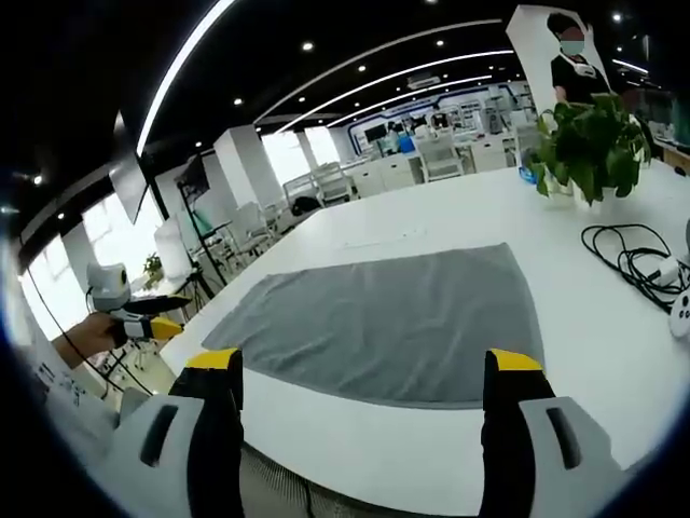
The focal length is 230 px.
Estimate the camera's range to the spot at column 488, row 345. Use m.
Approximately 0.245 m.

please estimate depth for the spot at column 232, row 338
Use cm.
About 46.9 cm.

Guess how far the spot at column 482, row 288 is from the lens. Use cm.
About 34.1 cm.

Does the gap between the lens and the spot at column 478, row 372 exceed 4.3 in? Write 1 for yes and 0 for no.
1

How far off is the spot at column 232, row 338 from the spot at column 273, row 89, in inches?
Close to 177.8 in.

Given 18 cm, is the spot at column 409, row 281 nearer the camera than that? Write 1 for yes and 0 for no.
0

